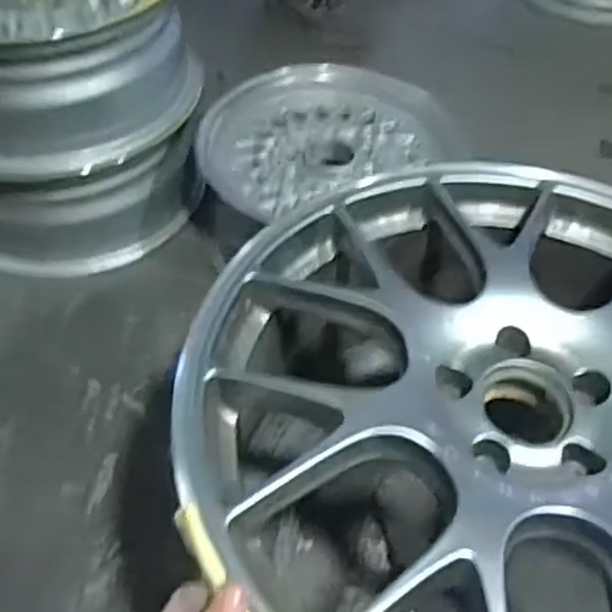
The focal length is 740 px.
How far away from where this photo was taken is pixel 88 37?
95.2 centimetres

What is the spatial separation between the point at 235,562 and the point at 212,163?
0.696 metres

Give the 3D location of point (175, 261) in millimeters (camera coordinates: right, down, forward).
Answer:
(-201, -73, 1154)

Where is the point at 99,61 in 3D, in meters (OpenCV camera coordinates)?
(-0.281, -0.336, 0.990)

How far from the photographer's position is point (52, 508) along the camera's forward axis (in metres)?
0.893

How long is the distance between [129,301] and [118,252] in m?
0.083

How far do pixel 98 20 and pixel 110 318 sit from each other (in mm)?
425

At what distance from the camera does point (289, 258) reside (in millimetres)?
660

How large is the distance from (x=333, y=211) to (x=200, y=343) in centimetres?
18.8

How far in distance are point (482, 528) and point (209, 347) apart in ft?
0.772

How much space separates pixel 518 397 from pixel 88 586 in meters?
0.518

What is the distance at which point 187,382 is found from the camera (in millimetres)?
541

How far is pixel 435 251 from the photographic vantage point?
770 mm

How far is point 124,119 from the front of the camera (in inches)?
42.67

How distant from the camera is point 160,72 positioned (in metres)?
1.052

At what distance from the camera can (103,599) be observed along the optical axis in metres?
0.843

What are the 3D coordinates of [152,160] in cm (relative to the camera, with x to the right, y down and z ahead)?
(-23.7, -22.7, 113.4)

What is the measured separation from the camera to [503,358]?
0.594 meters
